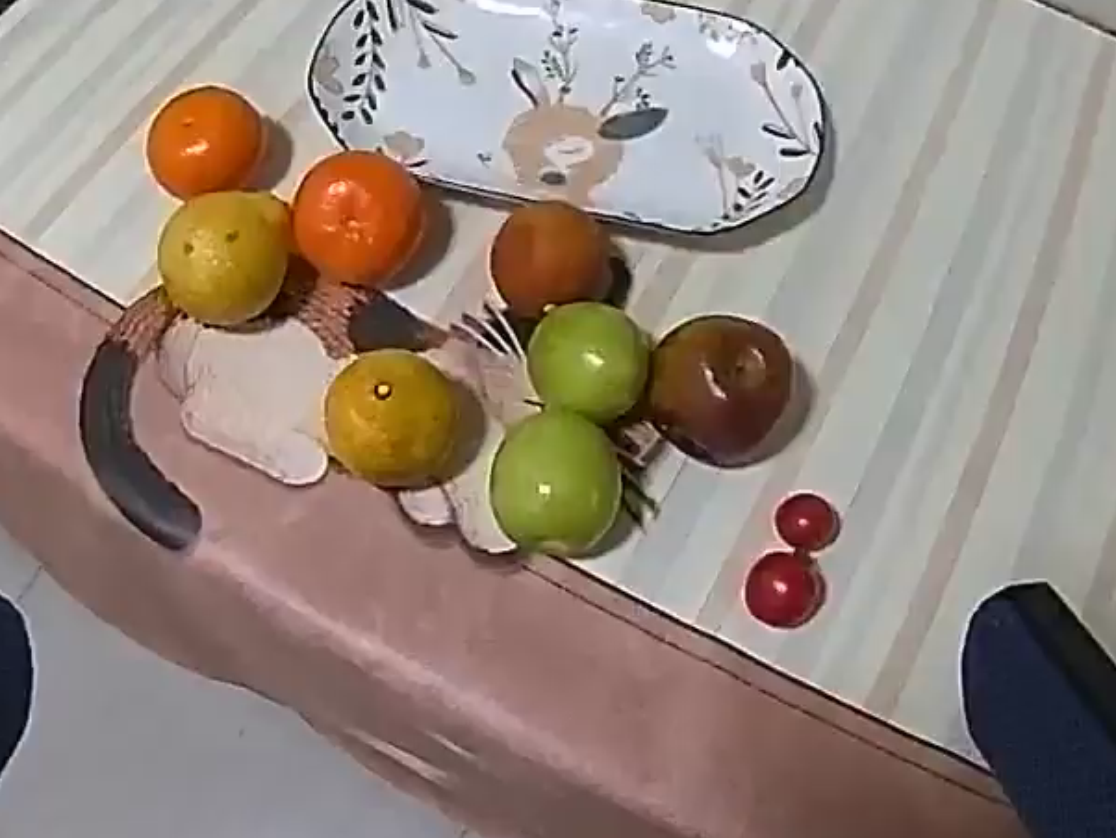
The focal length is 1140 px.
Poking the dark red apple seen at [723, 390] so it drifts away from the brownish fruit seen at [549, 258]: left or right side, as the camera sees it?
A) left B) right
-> A)
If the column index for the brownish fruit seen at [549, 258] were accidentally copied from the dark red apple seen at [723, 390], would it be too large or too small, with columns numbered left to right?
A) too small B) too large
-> B)
